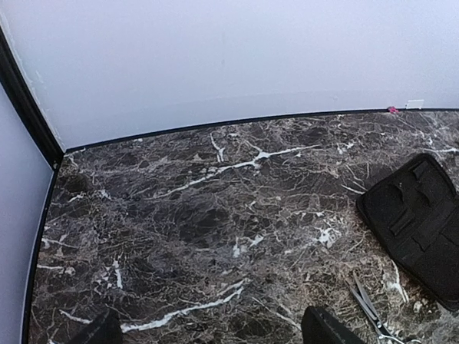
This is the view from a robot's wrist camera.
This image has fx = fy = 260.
Please report the left/right offset of the black zip case near (421, 223) from the gripper.
Answer: right 30.9 cm
Camera distance of the black zip case near (421, 223)?
Answer: about 29.3 cm
